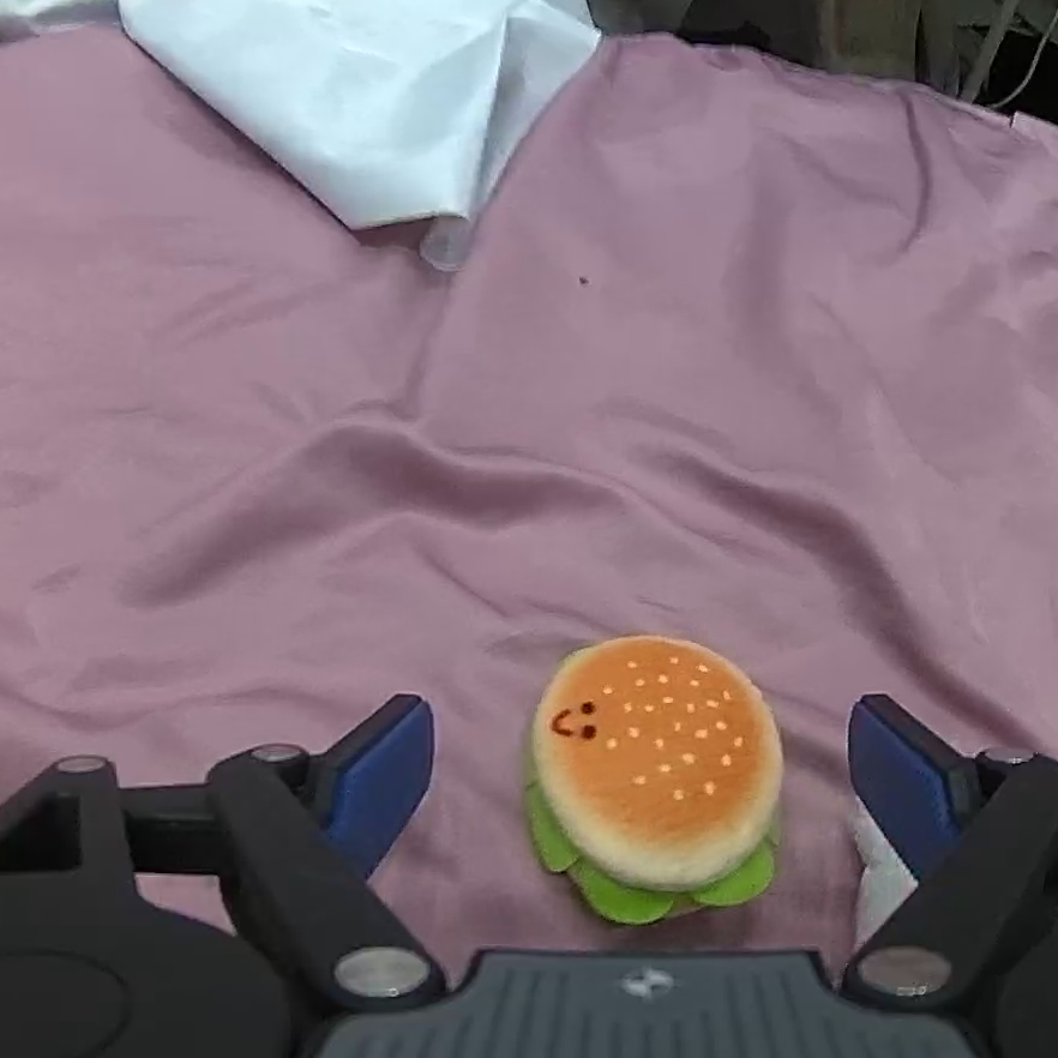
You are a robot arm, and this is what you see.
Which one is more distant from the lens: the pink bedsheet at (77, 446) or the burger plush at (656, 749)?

pink bedsheet

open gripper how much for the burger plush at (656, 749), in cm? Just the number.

4.8

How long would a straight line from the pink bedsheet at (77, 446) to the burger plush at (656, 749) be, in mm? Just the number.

180

